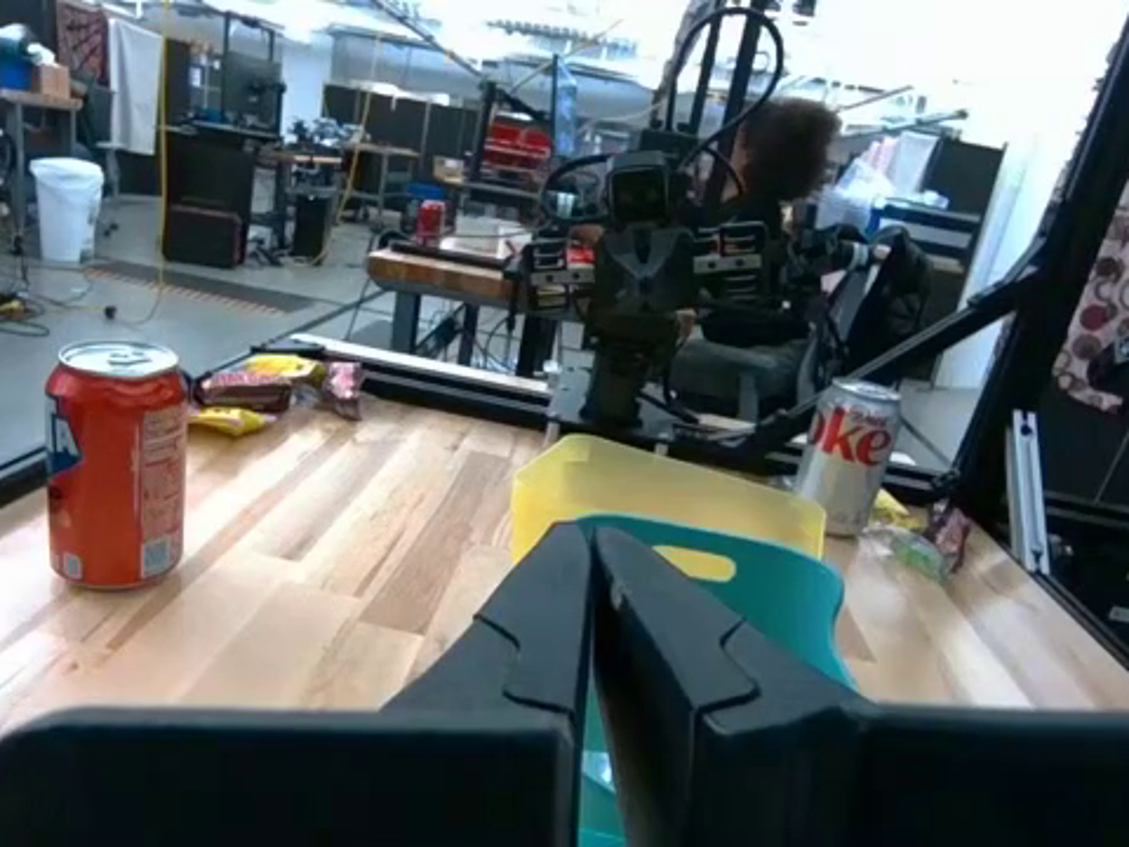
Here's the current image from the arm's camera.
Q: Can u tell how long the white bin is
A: 0.63 m
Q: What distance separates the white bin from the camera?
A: 4.62 m
